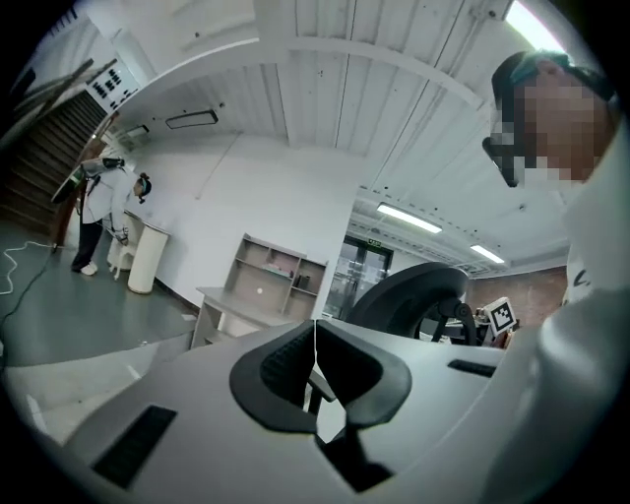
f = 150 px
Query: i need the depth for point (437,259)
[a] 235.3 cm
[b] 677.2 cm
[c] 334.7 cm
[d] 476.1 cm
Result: c
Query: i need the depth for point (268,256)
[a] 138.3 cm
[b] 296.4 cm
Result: a
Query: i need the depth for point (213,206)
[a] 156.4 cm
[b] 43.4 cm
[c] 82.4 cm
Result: a
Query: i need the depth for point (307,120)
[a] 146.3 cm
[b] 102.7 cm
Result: a
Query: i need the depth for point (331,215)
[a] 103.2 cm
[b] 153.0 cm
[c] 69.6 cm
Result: b
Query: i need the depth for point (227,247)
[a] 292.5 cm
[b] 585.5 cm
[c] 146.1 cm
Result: c
